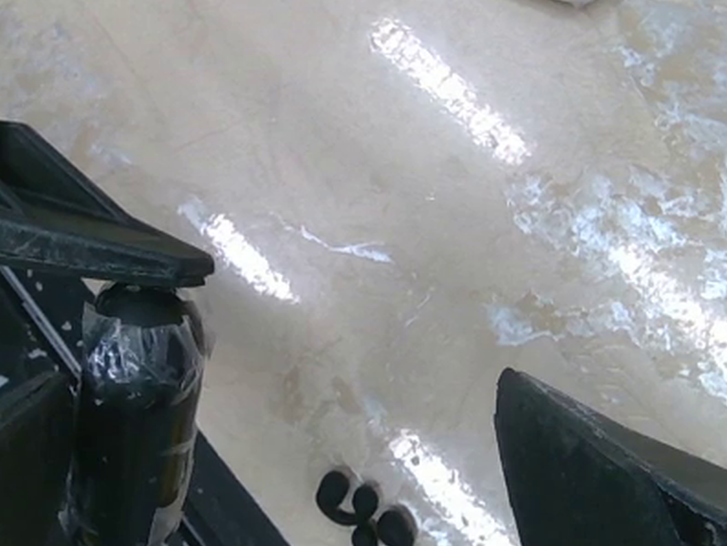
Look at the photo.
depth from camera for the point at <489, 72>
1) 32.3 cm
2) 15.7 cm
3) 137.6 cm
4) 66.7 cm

1

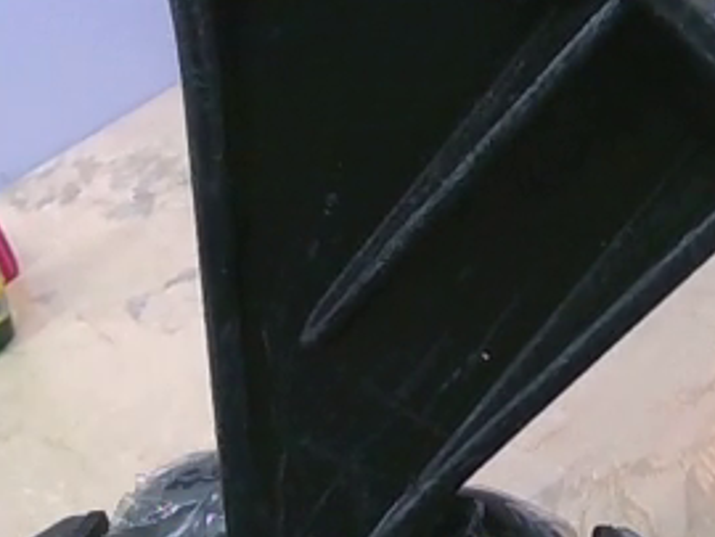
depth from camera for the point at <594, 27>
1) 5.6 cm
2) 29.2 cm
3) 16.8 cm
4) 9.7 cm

4

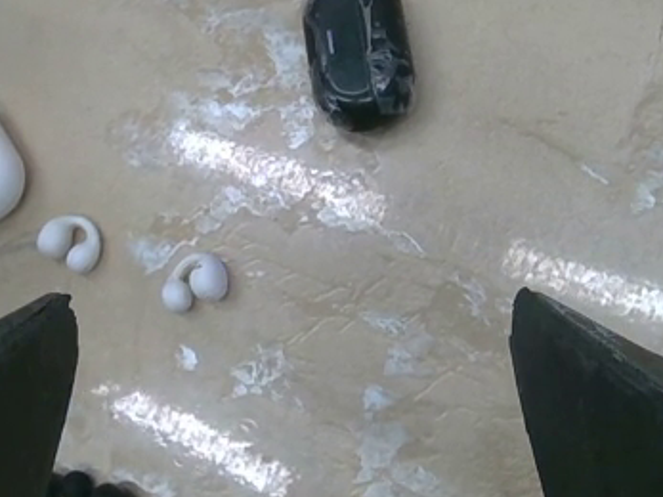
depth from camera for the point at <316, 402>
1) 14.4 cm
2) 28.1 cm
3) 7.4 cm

2

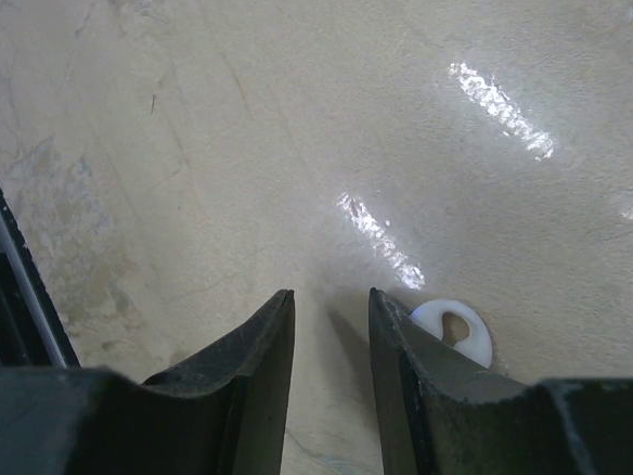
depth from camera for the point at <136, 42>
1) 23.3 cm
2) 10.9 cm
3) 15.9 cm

1

